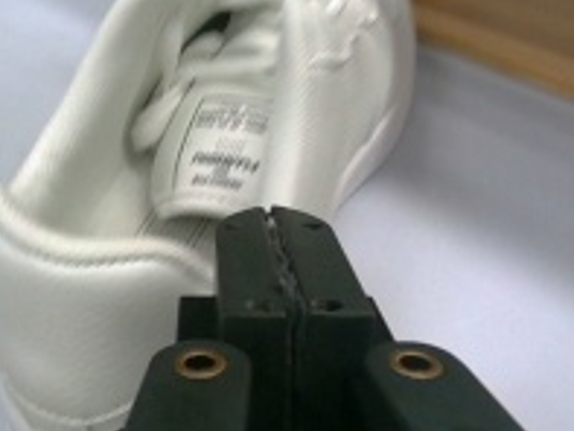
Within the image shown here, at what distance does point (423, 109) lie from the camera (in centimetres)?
31.6

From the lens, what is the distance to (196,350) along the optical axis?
0.07m

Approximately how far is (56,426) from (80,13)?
318 millimetres

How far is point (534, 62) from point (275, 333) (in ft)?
0.97

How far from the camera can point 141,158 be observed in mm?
186

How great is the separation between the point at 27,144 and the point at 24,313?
19.0 centimetres

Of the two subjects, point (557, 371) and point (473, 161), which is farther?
point (473, 161)

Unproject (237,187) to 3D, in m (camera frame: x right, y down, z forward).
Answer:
(-0.014, -0.007, 0.170)

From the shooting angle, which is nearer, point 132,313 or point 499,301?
point 132,313

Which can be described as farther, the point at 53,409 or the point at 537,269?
the point at 537,269

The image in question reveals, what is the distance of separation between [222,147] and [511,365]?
121 mm

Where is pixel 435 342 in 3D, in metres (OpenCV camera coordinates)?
(0.050, 0.043, 0.222)

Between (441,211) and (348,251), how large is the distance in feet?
0.15

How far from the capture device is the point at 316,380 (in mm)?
79

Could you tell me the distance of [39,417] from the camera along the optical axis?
136 mm

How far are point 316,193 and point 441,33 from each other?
220 mm

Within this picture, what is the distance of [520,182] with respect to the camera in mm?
280

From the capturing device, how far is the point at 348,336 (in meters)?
0.08

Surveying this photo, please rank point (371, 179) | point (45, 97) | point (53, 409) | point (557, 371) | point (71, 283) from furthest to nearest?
point (45, 97) → point (371, 179) → point (557, 371) → point (53, 409) → point (71, 283)

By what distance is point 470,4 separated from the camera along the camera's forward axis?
38.2 centimetres

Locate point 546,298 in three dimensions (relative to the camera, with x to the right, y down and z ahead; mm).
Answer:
(91, 30, 237)

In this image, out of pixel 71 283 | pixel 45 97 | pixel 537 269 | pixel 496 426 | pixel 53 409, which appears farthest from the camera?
pixel 45 97

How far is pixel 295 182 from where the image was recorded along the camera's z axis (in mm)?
162
